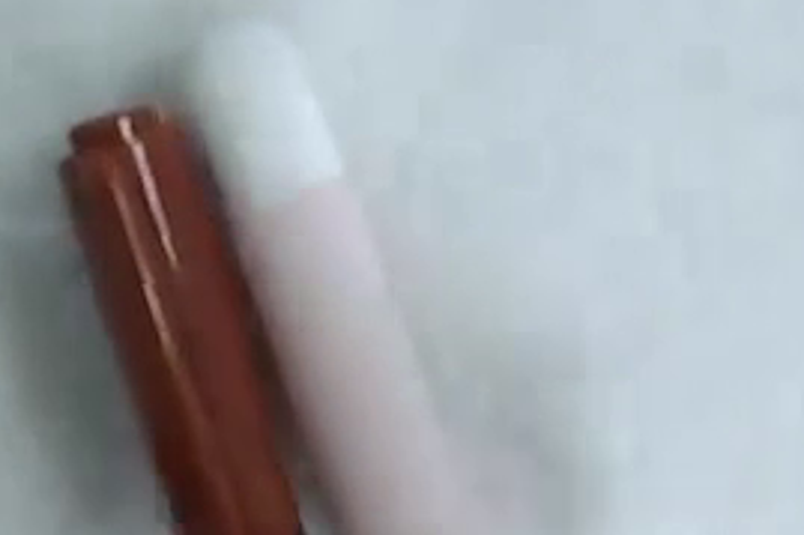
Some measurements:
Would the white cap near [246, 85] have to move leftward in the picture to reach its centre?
no
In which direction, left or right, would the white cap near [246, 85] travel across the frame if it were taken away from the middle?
left
